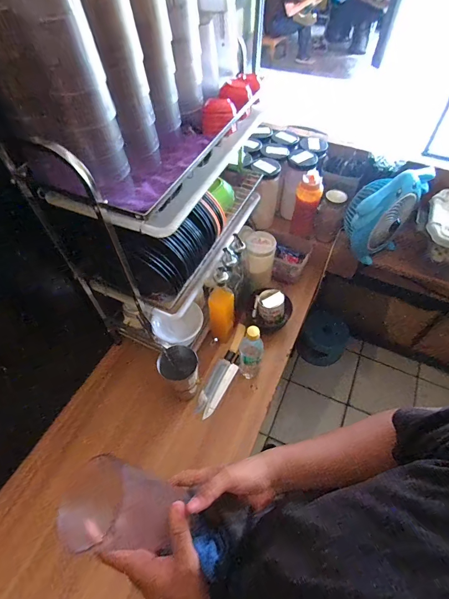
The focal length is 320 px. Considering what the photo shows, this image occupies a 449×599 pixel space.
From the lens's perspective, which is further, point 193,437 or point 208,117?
point 193,437

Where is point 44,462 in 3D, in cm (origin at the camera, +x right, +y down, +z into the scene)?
(-43.6, 39.8, 76.8)

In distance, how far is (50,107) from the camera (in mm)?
409

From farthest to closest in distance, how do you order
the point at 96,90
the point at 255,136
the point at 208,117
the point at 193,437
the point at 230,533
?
1. the point at 255,136
2. the point at 193,437
3. the point at 208,117
4. the point at 96,90
5. the point at 230,533

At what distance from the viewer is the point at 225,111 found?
2.007ft

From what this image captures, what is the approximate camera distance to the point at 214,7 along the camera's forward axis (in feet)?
1.969

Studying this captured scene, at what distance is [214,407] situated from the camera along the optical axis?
0.820 metres

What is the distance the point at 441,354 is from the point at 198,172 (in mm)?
1498

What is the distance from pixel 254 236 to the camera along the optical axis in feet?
2.926

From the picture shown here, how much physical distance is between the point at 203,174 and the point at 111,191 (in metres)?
0.160

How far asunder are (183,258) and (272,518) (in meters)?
0.452

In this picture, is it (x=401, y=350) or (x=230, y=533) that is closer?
(x=230, y=533)

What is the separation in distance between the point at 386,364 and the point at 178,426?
1264mm

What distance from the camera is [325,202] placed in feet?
3.115

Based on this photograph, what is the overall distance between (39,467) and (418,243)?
1.155 m

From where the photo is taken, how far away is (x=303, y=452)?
0.417 metres

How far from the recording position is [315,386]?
1622mm

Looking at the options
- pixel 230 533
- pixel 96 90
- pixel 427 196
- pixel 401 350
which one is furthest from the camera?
pixel 401 350

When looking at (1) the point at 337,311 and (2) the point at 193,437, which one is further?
(1) the point at 337,311

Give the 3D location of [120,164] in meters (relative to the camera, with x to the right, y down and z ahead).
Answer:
(-0.156, -0.203, 0.487)

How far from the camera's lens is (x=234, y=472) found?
1.233 feet

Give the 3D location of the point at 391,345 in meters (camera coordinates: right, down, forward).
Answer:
(0.880, 0.245, 1.629)

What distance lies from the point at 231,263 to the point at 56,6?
52.1 centimetres
